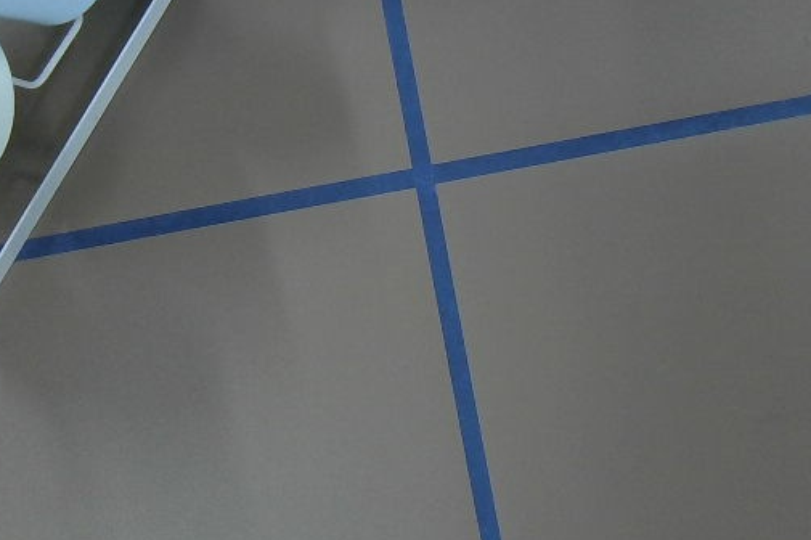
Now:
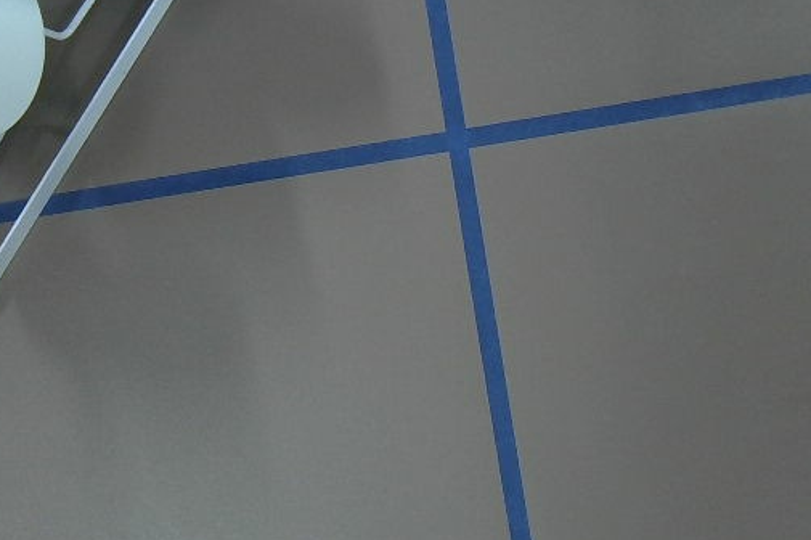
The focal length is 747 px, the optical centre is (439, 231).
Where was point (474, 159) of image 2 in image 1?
[440, 195]
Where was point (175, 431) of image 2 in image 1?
[152, 470]
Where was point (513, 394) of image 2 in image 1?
[484, 423]
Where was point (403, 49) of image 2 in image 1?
[369, 89]
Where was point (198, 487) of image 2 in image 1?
[176, 525]
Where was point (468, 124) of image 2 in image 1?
[433, 161]
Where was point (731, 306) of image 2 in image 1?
[694, 330]
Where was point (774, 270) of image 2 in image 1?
[735, 295]
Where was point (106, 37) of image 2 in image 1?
[78, 85]
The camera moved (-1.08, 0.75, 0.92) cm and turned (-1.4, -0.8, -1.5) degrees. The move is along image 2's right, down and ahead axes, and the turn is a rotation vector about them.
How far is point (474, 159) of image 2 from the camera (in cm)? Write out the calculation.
In image 1: (440, 195)
Lens distortion: small
With the camera's turn undone = (440, 195) rotated by (1.4, 0.8, 1.5) degrees = (452, 177)
Parallax in x = 452 - 474 = -22 px
Pixels from centre = 452 - 439 = 13 px
Depth = (focal length * move right - pixels from centre * move ahead) / parallax = (747 * (-1.08) - 13 * 0.92) / (-22) = (-806.76 - 11.96) / (-22) = -818.72 / (-22) = 37.2 cm
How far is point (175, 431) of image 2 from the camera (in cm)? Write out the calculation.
In image 1: (152, 470)
Lens distortion: small
With the camera's turn undone = (152, 470) rotated by (1.4, 0.8, 1.5) degrees = (160, 441)
Parallax in x = 160 - 175 = -15 px
Pixels from centre = 160 - 439 = -279 px
Depth = (focal length * move right - pixels from centre * move ahead) / parallax = (747 * (-1.08) - (-279) * 0.92) / (-15) = (-806.76 - (-256.68)) / (-15) = -550.08 / (-15) = 36.7 cm
